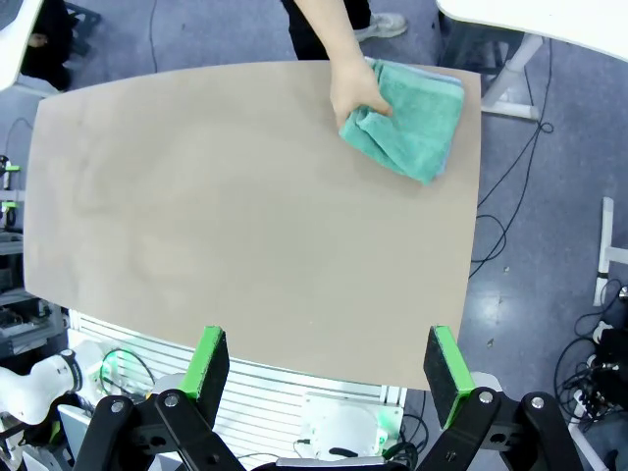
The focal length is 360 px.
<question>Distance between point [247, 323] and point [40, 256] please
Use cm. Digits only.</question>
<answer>69.0</answer>
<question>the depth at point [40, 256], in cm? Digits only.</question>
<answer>81.5</answer>
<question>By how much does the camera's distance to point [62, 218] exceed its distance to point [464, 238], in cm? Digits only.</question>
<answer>19.8</answer>
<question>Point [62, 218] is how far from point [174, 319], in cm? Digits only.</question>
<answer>44.4</answer>
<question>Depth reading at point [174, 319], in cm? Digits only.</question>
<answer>71.7</answer>
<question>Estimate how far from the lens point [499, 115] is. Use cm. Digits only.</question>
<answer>134.5</answer>
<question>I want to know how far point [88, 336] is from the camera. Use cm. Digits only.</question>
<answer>95.3</answer>
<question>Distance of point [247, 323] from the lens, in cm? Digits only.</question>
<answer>68.0</answer>
